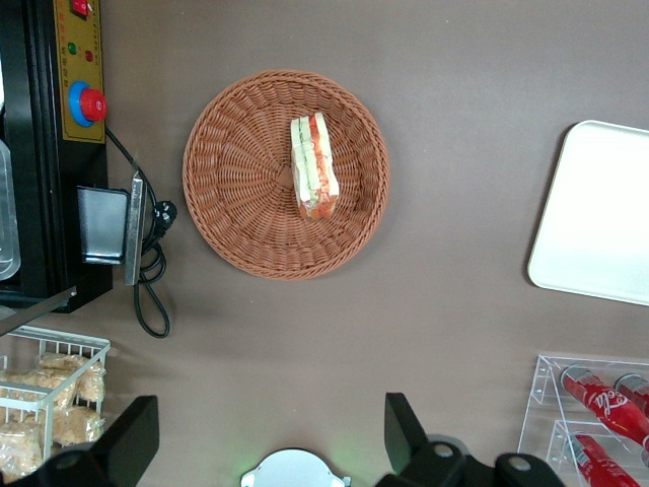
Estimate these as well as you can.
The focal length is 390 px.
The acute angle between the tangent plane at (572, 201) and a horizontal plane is 0 degrees.
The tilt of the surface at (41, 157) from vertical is 35 degrees.
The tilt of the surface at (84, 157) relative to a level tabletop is 89 degrees.
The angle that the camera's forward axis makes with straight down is 11 degrees.
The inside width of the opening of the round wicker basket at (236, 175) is 27.1 cm.
